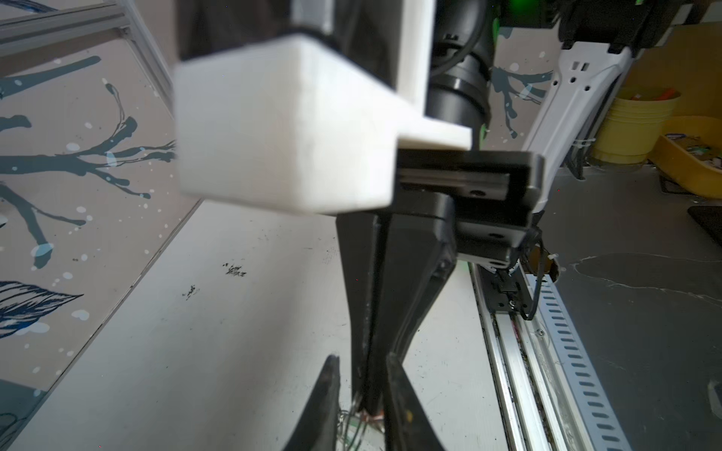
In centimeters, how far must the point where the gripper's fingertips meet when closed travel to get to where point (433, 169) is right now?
7.9

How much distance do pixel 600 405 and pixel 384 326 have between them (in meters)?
0.42

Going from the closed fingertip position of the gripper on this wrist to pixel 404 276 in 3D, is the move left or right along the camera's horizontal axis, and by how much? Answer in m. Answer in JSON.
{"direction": "right", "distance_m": 0.019}

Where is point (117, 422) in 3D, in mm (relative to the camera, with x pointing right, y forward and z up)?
(-366, 383, -286)

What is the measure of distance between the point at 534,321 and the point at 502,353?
7.7 centimetres

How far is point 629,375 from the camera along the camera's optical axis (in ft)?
1.14

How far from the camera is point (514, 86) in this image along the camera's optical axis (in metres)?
0.57

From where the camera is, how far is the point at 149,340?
1.534ft

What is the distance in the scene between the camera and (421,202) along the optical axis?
0.328 ft

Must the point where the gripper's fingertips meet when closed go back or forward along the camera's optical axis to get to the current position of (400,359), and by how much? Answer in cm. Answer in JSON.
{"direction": "forward", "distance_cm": 2.2}

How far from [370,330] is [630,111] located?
0.75 meters

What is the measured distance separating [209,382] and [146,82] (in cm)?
66.0

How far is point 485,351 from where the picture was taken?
39.0 centimetres

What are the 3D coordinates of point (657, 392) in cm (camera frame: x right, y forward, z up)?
(39.1, 33.2, -21.1)

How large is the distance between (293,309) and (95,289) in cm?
42.6

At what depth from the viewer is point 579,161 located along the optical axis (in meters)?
0.62

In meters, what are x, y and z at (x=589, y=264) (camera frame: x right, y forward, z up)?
(0.423, 0.465, -0.077)

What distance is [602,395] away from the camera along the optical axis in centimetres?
33.7

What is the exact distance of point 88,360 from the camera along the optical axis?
1.496 feet

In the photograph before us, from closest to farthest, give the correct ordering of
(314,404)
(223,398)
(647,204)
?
1. (314,404)
2. (223,398)
3. (647,204)

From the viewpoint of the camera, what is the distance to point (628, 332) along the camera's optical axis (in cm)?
38.3

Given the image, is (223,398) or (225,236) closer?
(223,398)

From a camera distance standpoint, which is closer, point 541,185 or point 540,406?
point 541,185

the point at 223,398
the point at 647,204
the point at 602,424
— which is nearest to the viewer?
the point at 602,424

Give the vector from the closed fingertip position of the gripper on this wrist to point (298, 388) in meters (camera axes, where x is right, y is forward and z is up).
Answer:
(-0.092, 0.290, -0.187)

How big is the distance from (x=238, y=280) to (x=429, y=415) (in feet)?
1.38

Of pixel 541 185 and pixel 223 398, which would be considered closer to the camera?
pixel 541 185
